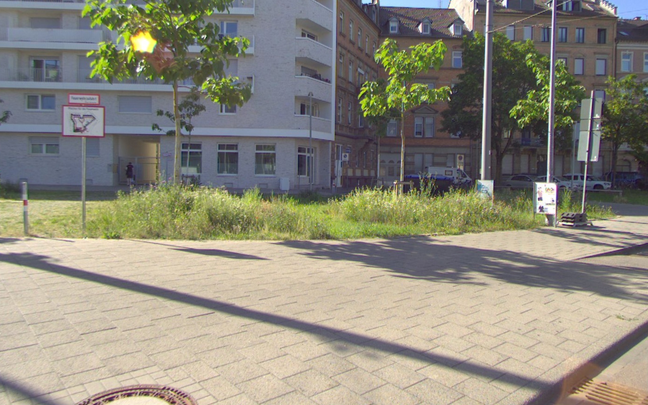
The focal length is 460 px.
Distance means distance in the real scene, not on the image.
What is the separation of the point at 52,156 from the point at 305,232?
31.4 m

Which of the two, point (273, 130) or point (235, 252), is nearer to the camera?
point (235, 252)

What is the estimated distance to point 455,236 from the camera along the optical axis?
10106 millimetres

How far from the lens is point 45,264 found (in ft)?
19.9

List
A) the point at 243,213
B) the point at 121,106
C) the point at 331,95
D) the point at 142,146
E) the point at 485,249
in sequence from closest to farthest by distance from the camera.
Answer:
the point at 485,249 → the point at 243,213 → the point at 121,106 → the point at 331,95 → the point at 142,146

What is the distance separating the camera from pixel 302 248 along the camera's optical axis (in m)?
7.98

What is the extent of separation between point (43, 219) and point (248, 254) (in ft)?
20.7

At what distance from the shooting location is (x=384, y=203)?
1280 centimetres

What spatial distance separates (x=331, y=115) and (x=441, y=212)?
25.5m

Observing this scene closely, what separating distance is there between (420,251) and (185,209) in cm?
565

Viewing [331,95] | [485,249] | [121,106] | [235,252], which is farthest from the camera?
[331,95]

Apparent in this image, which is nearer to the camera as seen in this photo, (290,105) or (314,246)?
(314,246)

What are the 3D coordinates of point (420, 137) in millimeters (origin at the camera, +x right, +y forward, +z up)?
(10385, 49700, 6727)

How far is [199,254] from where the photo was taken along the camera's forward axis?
7090mm

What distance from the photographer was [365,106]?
14.2 meters

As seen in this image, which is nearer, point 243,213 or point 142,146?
point 243,213

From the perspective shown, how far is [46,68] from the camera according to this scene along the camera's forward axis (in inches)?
1269

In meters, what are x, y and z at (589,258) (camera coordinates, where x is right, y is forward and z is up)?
(4.87, 8.64, -0.98)

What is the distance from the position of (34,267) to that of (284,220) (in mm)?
5039

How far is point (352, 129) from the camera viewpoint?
41891mm

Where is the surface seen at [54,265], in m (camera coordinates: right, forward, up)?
(-3.55, 6.04, -0.79)

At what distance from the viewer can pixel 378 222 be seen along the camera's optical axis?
38.5ft

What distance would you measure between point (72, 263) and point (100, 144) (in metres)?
30.9
